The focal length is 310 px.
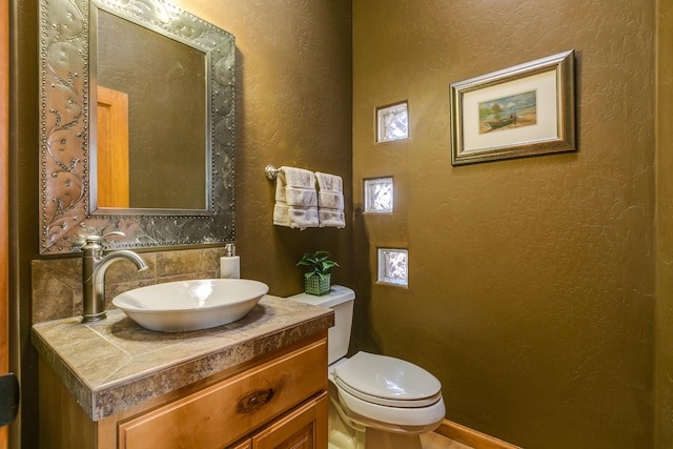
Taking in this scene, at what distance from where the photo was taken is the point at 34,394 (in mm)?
880

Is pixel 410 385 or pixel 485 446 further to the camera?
pixel 485 446

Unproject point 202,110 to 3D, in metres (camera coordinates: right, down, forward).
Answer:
(-0.55, -0.46, 1.26)

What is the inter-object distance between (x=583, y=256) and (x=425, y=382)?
0.85 metres

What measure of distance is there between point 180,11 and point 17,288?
1.24 meters

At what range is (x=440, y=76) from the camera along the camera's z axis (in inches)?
65.2

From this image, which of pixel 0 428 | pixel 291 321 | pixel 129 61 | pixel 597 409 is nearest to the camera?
pixel 0 428

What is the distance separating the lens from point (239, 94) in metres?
1.38

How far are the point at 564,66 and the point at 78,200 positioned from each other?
189 cm

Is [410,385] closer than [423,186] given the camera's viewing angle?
Yes

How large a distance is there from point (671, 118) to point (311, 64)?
5.12ft

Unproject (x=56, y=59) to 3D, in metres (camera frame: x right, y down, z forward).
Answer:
(-0.82, -0.48, 0.90)

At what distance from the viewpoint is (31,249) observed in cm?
88

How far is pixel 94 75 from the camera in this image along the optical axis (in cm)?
97

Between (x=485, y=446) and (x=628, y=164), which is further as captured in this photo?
(x=485, y=446)

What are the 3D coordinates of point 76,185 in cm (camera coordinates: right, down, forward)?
(-79, -12, 94)

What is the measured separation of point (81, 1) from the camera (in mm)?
948

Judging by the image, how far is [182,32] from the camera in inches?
47.1

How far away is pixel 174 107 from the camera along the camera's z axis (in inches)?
46.9

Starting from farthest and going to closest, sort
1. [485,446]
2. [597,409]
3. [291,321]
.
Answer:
[485,446], [597,409], [291,321]

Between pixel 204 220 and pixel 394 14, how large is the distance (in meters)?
1.62

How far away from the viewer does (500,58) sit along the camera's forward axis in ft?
4.88

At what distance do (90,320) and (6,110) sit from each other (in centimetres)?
73
